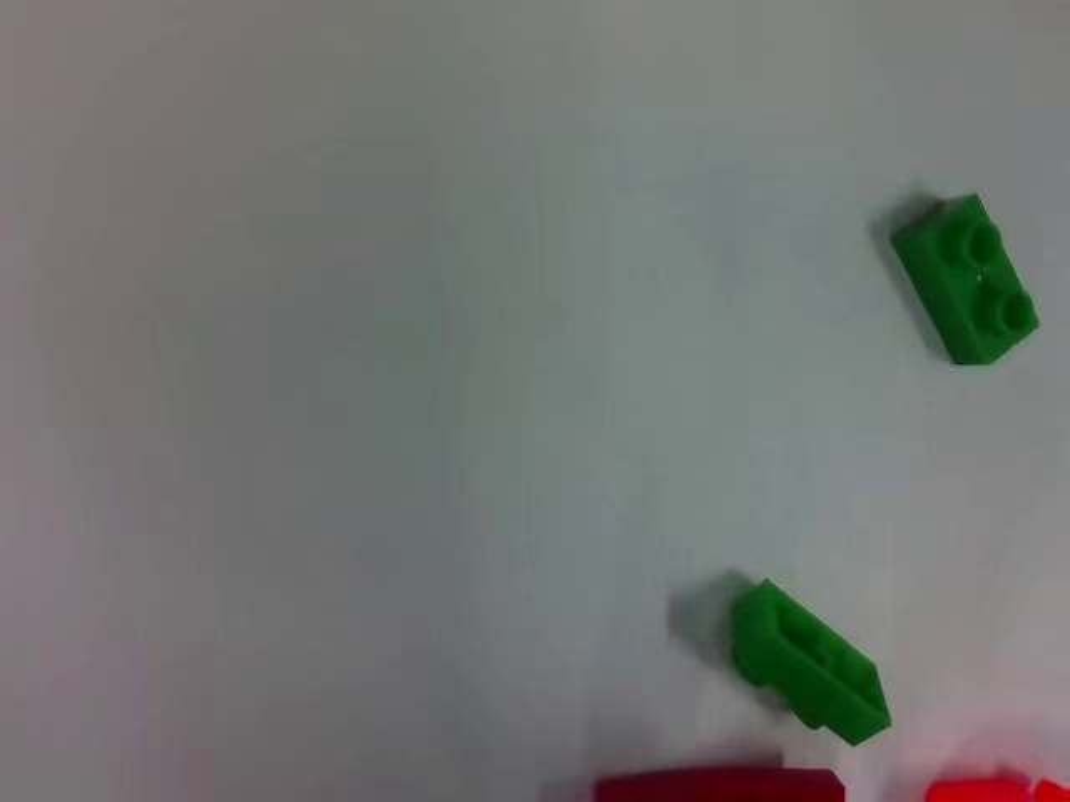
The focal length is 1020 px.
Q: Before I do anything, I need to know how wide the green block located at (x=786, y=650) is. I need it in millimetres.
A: It measures about 16 millimetres.
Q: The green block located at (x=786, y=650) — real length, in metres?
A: I make the green block located at (x=786, y=650) about 0.034 metres.
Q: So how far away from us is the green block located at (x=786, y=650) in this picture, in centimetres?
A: Roughly 18.5 centimetres.
